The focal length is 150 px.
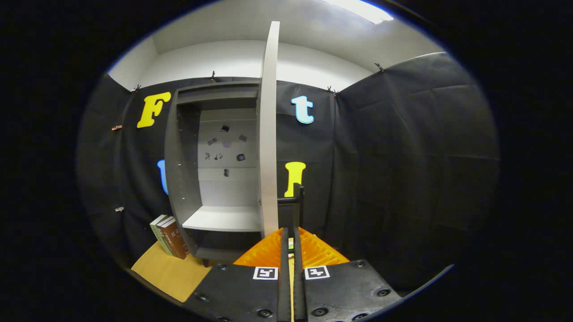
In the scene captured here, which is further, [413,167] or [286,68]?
[286,68]

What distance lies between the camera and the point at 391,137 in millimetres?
689

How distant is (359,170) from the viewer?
971 millimetres

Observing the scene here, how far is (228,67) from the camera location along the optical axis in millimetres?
821

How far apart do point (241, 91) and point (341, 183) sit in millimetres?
1023

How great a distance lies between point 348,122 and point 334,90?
0.427 meters

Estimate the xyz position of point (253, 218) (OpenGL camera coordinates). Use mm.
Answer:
(-157, -248, -571)

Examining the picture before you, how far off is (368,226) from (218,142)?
1110 millimetres

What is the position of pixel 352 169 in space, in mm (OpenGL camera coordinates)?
(466, -25, -1043)

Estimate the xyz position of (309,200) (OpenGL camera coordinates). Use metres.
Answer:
(0.152, -0.308, -1.135)

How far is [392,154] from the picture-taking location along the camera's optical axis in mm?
692

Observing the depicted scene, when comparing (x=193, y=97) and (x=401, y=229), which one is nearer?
(x=193, y=97)

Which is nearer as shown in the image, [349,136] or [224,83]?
[224,83]

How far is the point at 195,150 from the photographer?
628 mm

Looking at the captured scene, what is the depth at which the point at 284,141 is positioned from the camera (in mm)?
1034

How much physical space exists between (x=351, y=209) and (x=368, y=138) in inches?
24.45

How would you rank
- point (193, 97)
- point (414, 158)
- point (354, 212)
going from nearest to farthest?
point (193, 97), point (414, 158), point (354, 212)

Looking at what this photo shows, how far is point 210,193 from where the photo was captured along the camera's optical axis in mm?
698

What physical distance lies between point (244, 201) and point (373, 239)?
88.3cm

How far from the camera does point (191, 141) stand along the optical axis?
0.566 metres

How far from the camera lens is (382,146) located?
2.490ft

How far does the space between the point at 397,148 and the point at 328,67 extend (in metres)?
1.231

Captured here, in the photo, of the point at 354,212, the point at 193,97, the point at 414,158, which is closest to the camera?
the point at 193,97
